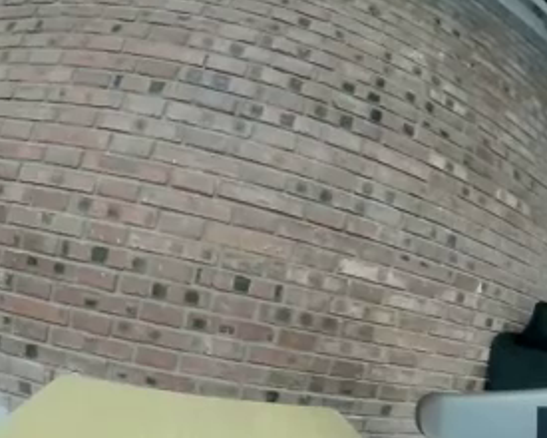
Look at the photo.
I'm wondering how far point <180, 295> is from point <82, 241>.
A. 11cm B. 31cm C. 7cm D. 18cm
B. 31cm
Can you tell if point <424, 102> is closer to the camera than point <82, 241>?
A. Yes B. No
B. No
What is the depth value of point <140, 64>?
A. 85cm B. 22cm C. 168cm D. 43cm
A. 85cm
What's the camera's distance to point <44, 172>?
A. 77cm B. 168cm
A. 77cm
